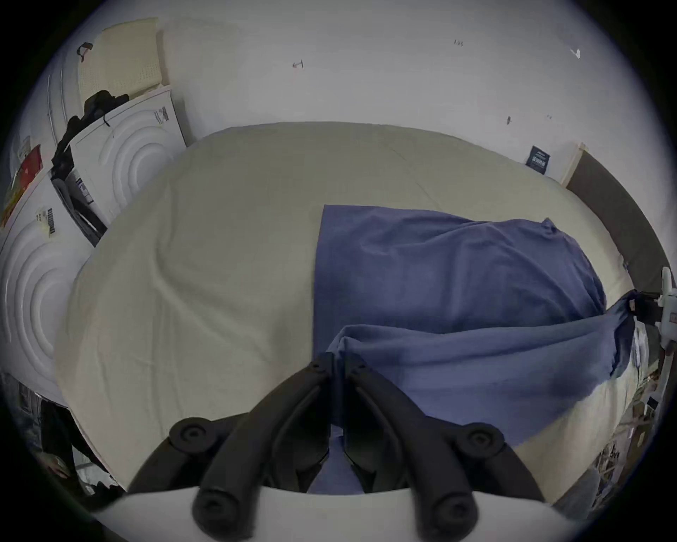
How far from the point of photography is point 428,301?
0.186 meters

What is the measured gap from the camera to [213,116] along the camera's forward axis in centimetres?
66.6

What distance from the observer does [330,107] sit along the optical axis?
2.191 ft

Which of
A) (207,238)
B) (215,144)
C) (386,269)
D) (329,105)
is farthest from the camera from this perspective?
(329,105)

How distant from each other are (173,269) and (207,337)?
4.99 inches

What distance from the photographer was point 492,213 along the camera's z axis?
0.983 feet

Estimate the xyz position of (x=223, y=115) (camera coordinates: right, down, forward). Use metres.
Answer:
(-0.566, -0.764, 0.673)

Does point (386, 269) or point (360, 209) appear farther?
point (360, 209)

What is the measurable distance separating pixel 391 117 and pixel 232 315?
0.929 metres

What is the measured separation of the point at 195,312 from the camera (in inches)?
7.19

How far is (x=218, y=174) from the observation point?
369 millimetres

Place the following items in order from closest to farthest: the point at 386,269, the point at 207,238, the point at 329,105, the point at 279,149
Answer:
the point at 386,269, the point at 207,238, the point at 279,149, the point at 329,105

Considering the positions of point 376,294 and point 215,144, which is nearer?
point 376,294

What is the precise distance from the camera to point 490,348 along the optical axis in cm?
14.5

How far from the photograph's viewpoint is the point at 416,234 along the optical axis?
0.782 feet

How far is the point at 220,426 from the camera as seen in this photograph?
0.049 m

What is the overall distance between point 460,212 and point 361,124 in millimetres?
620

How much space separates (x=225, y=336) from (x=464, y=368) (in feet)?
0.745

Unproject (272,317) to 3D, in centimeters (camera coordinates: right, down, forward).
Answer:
(-6.4, 4.4, 18.5)

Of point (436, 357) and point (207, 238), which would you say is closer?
point (436, 357)

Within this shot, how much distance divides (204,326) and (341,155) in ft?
1.400

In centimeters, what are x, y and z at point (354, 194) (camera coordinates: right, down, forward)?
(2.5, -12.3, 30.4)

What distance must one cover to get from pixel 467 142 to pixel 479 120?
6.40 inches
